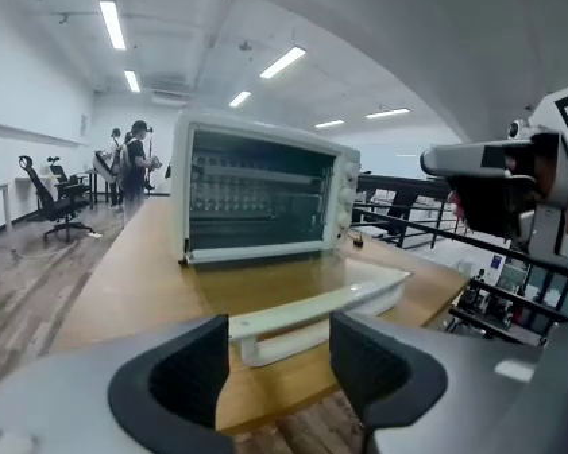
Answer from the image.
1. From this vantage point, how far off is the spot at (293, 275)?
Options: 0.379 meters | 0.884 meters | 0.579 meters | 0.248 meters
0.379 meters
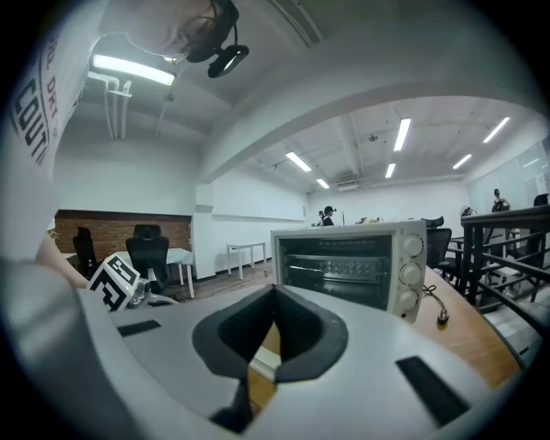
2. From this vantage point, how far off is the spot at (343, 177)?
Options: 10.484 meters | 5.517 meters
5.517 meters
